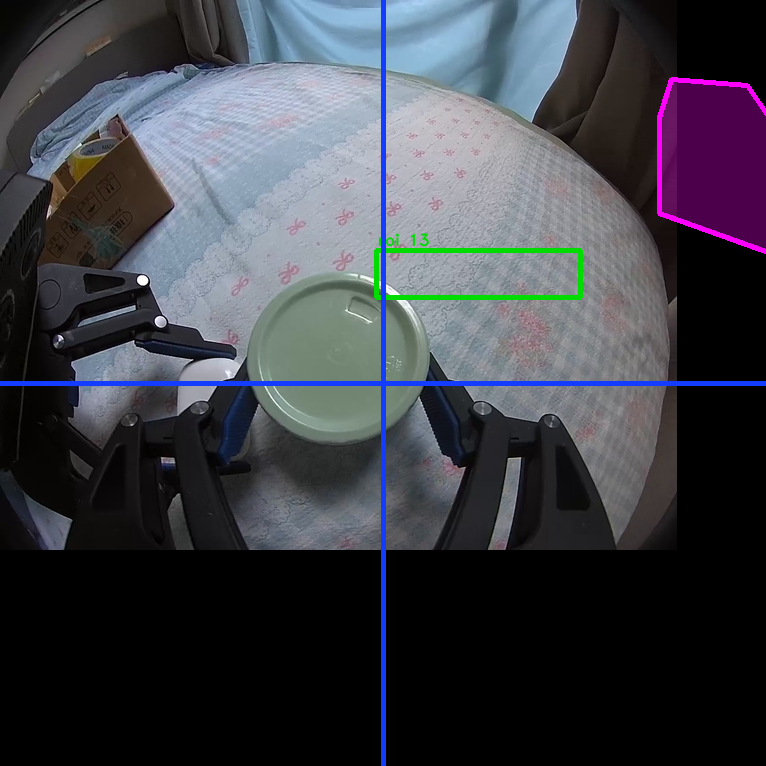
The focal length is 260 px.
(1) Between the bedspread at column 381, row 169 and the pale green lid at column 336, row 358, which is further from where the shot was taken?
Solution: The bedspread.
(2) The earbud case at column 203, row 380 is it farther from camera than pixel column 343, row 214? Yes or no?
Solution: No.
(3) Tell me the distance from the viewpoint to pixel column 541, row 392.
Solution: 0.116 m.
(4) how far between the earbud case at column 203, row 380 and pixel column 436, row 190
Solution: 0.221 m.
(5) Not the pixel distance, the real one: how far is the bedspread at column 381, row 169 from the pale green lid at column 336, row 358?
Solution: 0.196 m.
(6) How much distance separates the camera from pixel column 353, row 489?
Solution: 0.107 m.
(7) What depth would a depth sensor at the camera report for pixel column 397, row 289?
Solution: 0.161 m.
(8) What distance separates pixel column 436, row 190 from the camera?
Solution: 0.202 m.
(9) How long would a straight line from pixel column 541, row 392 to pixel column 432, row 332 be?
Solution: 0.087 m.
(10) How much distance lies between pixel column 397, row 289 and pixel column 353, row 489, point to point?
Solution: 0.122 m.
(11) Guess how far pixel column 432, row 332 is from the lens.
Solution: 0.146 m.
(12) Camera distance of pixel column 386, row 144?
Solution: 0.243 m.
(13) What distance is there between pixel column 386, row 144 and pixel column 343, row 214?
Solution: 0.119 m.
